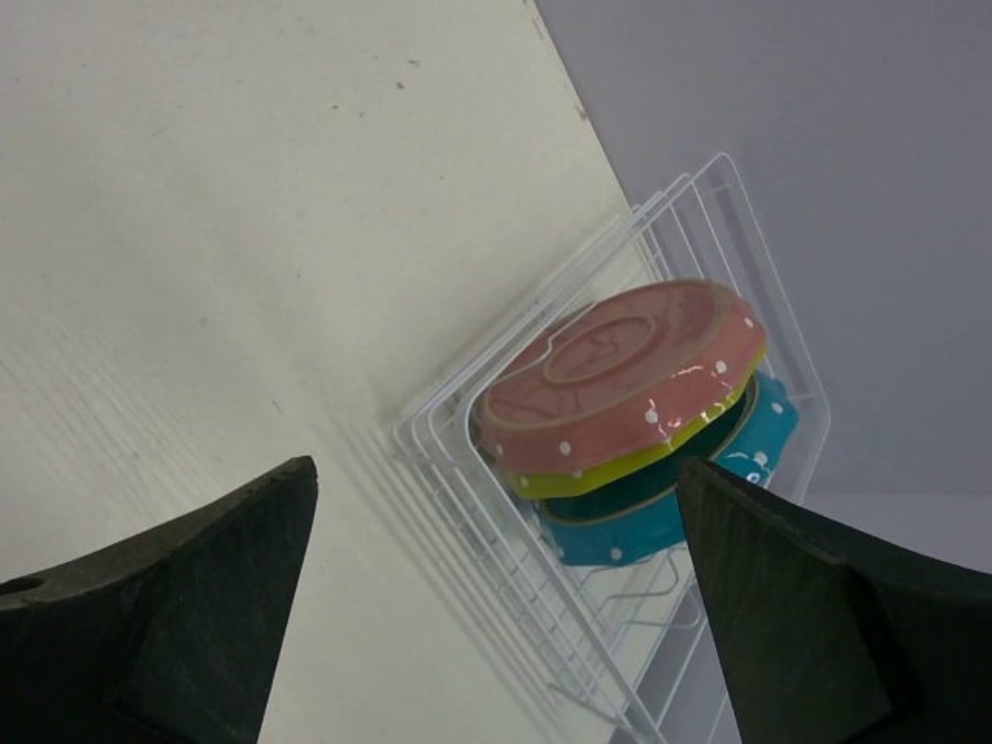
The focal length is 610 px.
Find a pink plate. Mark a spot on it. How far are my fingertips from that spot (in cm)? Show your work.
Where the fingertips would meet: pixel (495, 472), depth: about 14.9 cm
Pink plate: pixel (608, 386), depth: about 34.9 cm
Forward = object depth - fingertip depth = 34.9 - 14.9 = 20.0 cm
Right of the fingertips: about 6.2 cm
Down from the fingertips: about -1.7 cm
Distance = sqrt(forward^2 + right^2 + down^2) = sqrt(20.0^2 + 6.2^2 + (-1.7)^2) = 21.0 cm
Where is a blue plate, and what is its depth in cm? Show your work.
Pixel: (614, 526)
Edges: (558, 553), (796, 410)
Span in the image = sqrt((796 - 558)^2 + (553 - 410)^2) = 278 px
True span: about 17.2 cm
Depth = focal length * true span / span in the image = 610 * 17.2 / 278 = 37.7 cm
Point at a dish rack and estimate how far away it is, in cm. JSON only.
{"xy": [597, 623], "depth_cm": 52.1}
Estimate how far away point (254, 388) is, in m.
0.35
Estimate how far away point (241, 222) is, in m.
0.35
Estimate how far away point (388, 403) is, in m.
0.41
